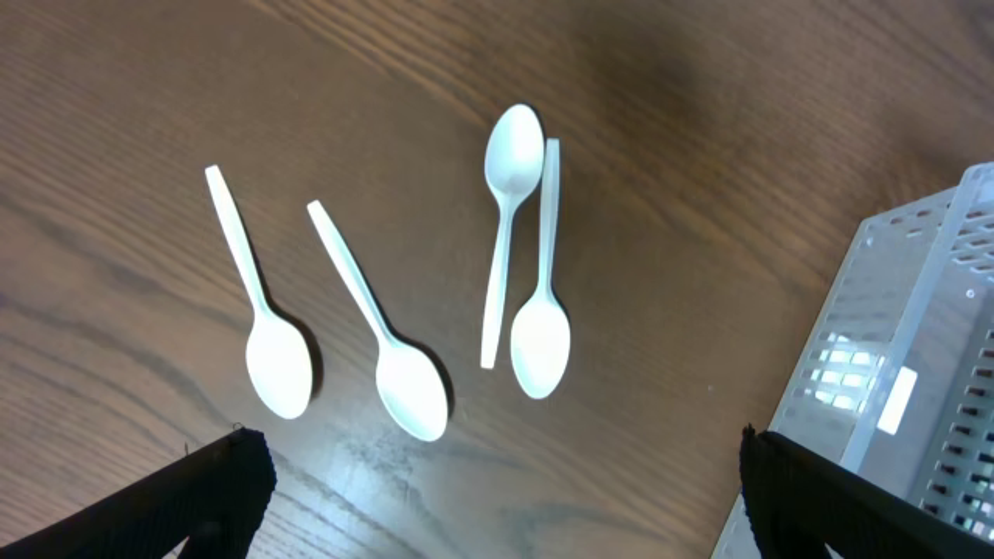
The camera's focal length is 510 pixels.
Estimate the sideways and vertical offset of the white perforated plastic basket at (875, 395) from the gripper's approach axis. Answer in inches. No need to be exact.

7 right, then 4 down

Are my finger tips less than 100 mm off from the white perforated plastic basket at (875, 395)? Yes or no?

no

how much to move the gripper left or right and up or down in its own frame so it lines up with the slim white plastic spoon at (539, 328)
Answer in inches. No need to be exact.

1 right, then 4 down

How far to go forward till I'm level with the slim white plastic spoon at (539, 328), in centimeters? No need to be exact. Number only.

20

